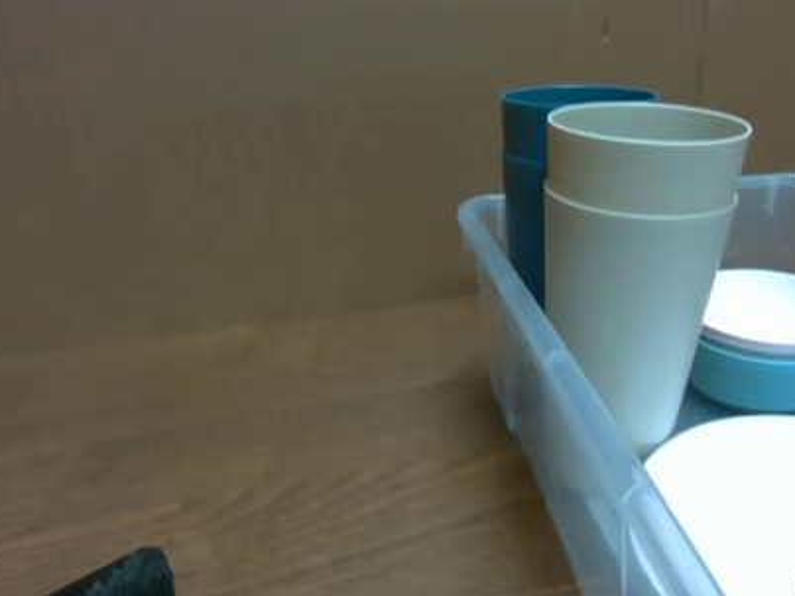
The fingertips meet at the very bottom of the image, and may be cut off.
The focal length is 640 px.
- wrist-cam vertical offset from the gripper's centerline to the blue cup at pixel <532, 136>: up: 2.6 centimetres
- Euclidean distance to the white plate at pixel <794, 490> from fingertips: 28.9 centimetres
- the blue cup at pixel <532, 136> horizontal offset from tool tip: right: 2.1 centimetres
- gripper advance to level with the blue cup at pixel <532, 136>: 29.5 centimetres
